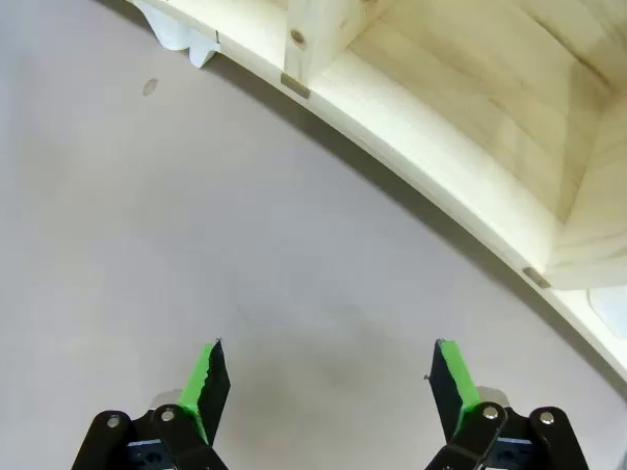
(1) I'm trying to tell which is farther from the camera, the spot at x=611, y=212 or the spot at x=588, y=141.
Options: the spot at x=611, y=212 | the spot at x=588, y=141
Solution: the spot at x=588, y=141
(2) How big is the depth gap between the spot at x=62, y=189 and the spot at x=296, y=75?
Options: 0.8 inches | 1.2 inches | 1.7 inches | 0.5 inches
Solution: 1.7 inches
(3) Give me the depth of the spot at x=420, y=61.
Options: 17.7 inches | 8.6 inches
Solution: 8.6 inches
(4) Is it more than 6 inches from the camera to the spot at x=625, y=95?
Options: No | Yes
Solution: Yes
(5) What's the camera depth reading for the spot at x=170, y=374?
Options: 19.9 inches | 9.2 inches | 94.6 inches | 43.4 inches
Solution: 9.2 inches
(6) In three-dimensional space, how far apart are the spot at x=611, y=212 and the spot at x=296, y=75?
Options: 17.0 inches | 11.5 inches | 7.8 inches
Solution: 7.8 inches
